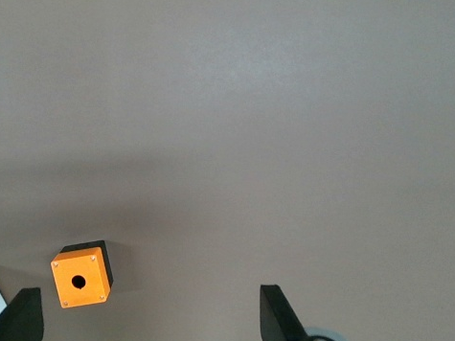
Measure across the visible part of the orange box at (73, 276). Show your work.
Physical size ≈ 8.6 cm
Opposite edges: (54, 280), (110, 269)
Size in pixels = √((110 - 54)² + (280 - 269)²) = 57 px
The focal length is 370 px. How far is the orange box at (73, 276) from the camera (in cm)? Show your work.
Distance = focal length · physical size / size in pixels = 370 · 8.6 / 57 = 55.8 cm
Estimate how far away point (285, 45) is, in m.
0.57
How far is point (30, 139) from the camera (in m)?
0.60
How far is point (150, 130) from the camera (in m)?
0.59
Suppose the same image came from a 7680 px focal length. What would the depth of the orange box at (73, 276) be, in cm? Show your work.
Distance = focal length · physical size / size in pixels = 7680 · 8.6 / 57 = 1158.7 cm
